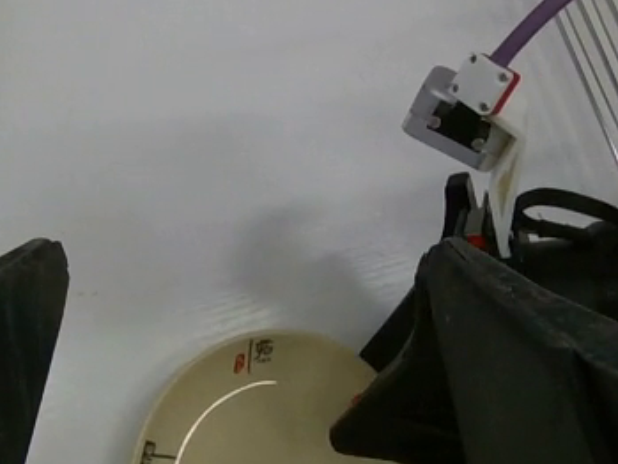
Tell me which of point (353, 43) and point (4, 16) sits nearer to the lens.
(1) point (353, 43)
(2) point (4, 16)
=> 2
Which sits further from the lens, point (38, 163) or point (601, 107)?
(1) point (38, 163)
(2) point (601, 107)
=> 2
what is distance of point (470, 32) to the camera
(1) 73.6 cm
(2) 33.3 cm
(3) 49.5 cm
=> 3
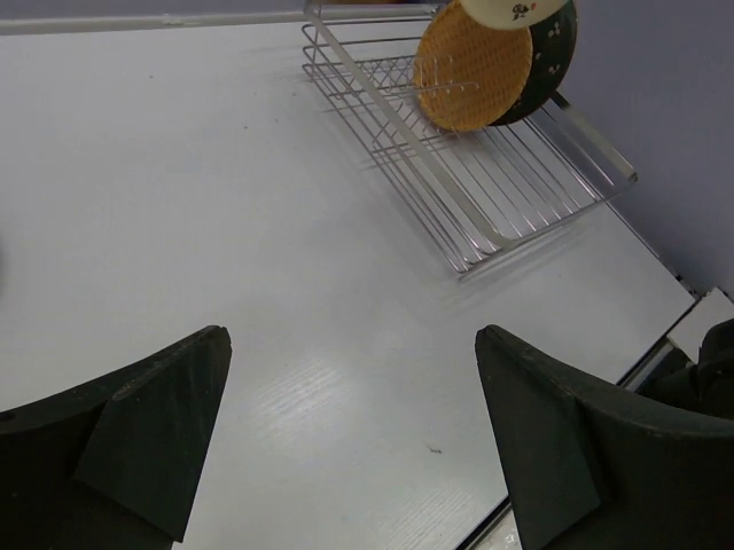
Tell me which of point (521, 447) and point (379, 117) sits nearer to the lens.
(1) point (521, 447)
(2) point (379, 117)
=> 1
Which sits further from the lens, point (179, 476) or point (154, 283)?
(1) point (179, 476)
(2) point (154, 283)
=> 2
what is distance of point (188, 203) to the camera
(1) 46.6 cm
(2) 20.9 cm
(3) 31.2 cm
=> 1
